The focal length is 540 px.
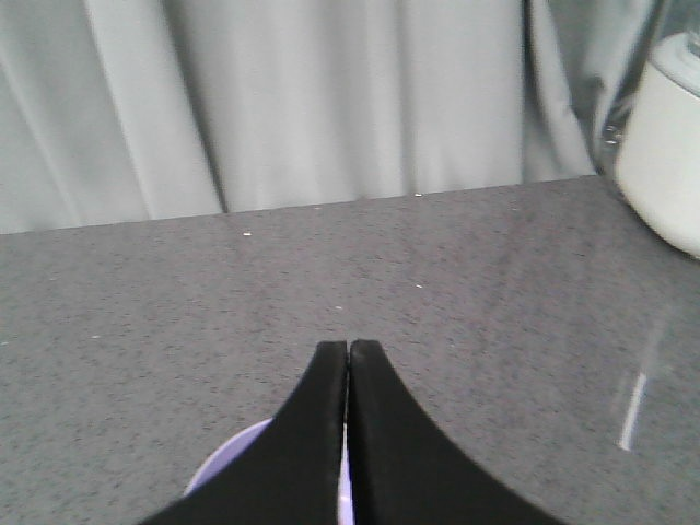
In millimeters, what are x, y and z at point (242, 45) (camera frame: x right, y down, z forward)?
(-115, -218, 597)

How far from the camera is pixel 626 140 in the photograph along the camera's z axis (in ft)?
1.913

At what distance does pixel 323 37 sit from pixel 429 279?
0.276 metres

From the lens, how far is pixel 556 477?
385 mm

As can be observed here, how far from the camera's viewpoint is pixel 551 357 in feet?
1.520

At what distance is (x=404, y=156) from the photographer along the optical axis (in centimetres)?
66.5

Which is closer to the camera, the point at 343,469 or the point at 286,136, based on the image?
the point at 343,469

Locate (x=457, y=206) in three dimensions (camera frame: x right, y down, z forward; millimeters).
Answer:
(131, -47, 651)

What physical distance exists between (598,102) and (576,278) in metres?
0.237

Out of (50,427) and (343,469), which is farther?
(50,427)

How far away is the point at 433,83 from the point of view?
61.5 centimetres

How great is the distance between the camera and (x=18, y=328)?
22.44 inches

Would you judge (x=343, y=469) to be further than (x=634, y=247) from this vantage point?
No

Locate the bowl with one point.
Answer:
(223,456)

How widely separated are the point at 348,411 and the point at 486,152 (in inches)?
23.35

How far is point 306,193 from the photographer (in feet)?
2.262

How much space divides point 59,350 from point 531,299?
1.502 ft

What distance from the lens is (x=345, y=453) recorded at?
0.117 meters
